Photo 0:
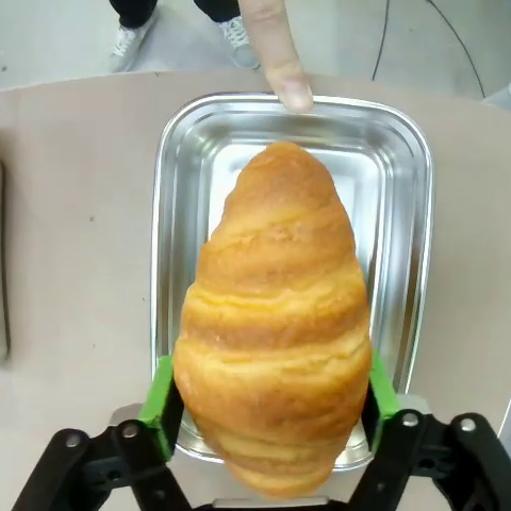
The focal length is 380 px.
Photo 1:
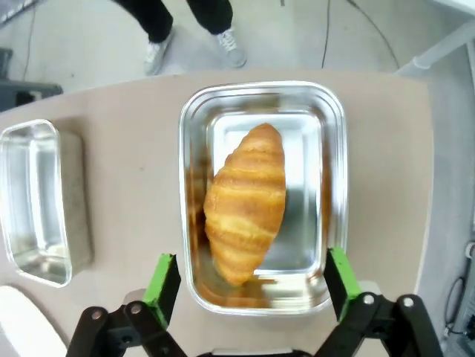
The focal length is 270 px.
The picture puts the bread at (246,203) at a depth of 20.6 centimetres.
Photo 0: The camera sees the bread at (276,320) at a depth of 10.4 centimetres.
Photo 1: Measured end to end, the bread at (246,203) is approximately 13.1 centimetres.
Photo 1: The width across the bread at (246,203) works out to 6.7 centimetres.
